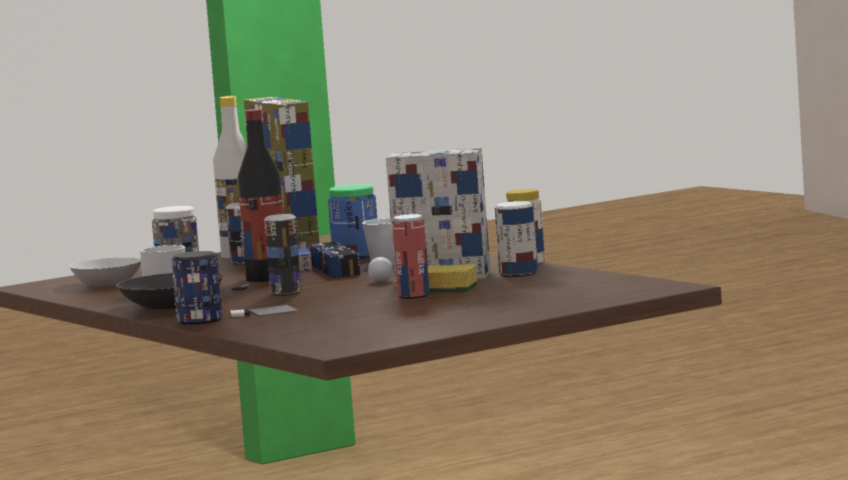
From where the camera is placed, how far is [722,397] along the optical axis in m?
6.737

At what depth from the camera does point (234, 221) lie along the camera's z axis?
4945mm

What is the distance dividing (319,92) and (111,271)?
1665mm

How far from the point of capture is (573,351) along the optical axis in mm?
7523

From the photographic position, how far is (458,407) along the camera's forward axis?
6.861 metres

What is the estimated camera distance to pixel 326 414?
6.442 m

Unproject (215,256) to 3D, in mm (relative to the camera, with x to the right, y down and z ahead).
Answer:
(-336, 27, 4324)

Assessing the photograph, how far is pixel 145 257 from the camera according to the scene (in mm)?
4671

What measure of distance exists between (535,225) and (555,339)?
3098 millimetres

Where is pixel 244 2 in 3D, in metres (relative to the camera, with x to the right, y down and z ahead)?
(-0.417, -0.552, 6.237)

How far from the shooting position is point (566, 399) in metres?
6.859

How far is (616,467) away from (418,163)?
1682mm

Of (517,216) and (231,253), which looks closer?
(517,216)

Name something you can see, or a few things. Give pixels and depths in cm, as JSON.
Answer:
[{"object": "bowl", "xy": [106, 270], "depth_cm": 477.7}, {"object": "tile", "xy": [273, 310], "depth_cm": 438.7}]

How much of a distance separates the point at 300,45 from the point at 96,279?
5.417 ft

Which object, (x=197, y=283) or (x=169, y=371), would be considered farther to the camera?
(x=169, y=371)

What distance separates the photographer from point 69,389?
7.522 metres
